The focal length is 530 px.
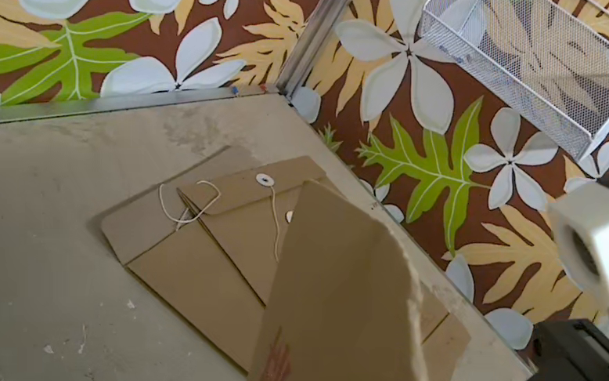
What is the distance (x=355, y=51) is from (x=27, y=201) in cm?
53.1

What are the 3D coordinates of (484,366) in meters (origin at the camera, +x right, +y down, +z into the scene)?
(0.242, 0.217, 0.688)

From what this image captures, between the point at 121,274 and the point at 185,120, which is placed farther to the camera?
the point at 185,120

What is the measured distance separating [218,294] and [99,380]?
0.13 metres

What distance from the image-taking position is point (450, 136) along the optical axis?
805mm

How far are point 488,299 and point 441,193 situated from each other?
0.575ft

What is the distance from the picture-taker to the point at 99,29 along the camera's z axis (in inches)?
25.32

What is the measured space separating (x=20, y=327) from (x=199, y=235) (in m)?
0.18

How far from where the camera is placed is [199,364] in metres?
0.51

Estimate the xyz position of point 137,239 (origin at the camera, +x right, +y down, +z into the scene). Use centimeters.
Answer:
(-15.5, 4.1, 56.8)

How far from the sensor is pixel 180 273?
0.56m

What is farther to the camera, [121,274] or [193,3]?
[193,3]

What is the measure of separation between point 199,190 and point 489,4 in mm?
466

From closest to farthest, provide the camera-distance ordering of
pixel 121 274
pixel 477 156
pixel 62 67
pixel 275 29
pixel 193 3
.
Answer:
pixel 121 274
pixel 62 67
pixel 193 3
pixel 477 156
pixel 275 29

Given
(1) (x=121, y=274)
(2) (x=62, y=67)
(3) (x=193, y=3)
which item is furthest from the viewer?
(3) (x=193, y=3)

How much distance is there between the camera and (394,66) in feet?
2.77

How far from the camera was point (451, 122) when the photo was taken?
0.80 m

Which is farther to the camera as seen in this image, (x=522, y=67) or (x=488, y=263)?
(x=488, y=263)

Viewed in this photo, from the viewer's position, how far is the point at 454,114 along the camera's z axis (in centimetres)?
79.2

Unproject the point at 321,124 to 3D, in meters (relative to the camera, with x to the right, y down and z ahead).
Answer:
(0.037, -0.115, 0.967)

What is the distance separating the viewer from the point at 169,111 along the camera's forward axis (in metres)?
0.73

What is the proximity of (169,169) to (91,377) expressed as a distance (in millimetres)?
252

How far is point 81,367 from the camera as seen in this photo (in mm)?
465
